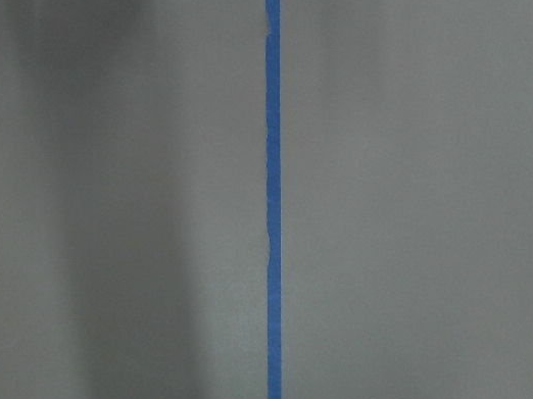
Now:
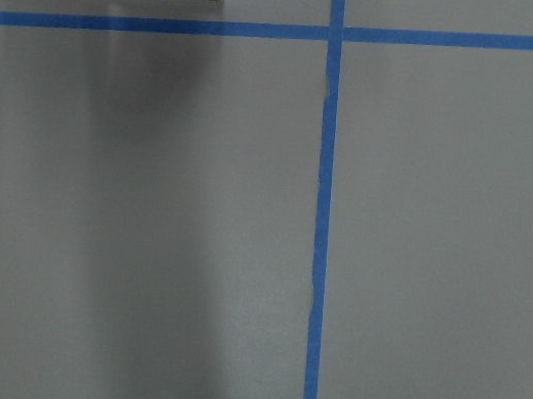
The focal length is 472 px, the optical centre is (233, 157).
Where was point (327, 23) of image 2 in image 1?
out of view
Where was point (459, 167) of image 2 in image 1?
[414, 102]
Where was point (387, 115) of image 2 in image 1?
[334, 51]
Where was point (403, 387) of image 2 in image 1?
[369, 335]
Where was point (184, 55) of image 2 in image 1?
[113, 1]
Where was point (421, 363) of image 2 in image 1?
[386, 309]
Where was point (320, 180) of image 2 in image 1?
[267, 125]
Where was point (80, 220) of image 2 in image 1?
[20, 185]
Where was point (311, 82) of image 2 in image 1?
[251, 20]
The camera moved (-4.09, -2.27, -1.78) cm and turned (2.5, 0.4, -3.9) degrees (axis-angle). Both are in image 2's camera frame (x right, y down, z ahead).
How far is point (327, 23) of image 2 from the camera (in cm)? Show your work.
In image 1: out of view, so can't triangulate
Depth ~ 33.8 cm
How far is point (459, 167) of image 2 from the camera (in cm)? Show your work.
In image 1: (414, 102)
Lens distortion: small
Without the rotation = (414, 102) rotated by (-2.5, -0.4, 3.9) degrees = (412, 135)
Disparity in x = 412 - 459 = -47 px
Pixels from centre = 412 - 233 = 179 px
Depth = (focal length * move right - pixels from centre * move ahead) / disparity = (472 * (-4.09) - 179 * (-1.78)) / (-47) = (-1930.48 - (-318.62)) / (-47) = -1611.86 / (-47) = 34.3 cm
